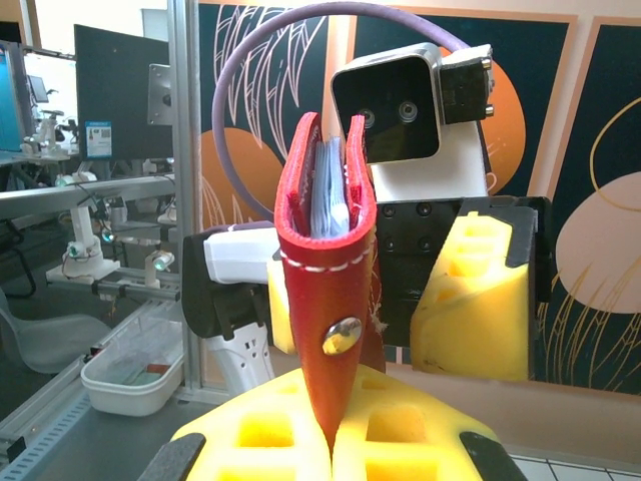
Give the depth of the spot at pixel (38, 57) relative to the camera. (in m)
3.383 m.
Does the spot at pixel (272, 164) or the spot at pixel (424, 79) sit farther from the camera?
The spot at pixel (272, 164).
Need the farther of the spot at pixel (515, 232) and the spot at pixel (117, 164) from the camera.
The spot at pixel (117, 164).
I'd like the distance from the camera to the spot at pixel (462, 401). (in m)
0.784 m.
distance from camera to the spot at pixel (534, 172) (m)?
0.639 m.
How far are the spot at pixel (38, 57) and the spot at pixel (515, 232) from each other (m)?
4.409 m.
